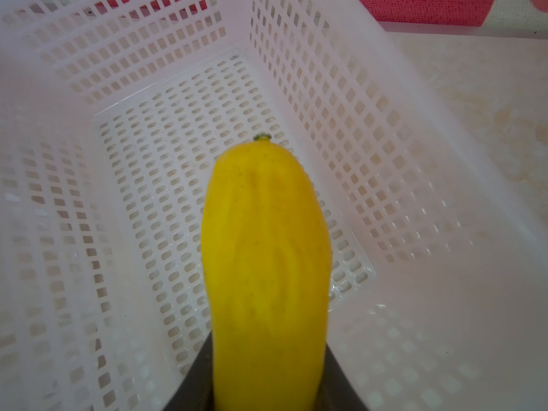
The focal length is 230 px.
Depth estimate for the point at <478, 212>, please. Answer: About 11.6 cm.
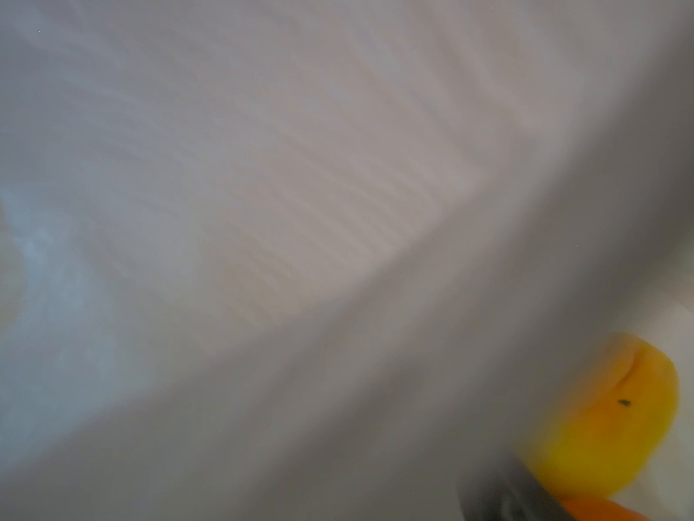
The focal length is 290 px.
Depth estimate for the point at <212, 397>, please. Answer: About 14.9 cm.
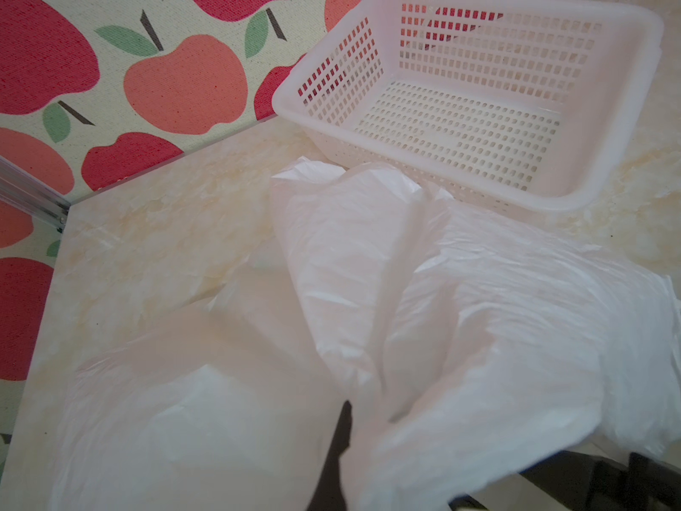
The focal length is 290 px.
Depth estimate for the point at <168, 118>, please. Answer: About 51.7 cm.
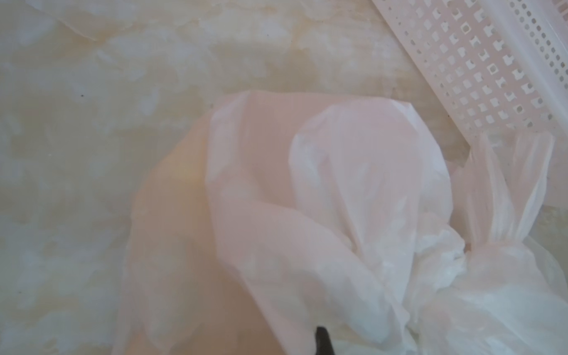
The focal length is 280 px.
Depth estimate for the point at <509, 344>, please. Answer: About 9.1 cm.
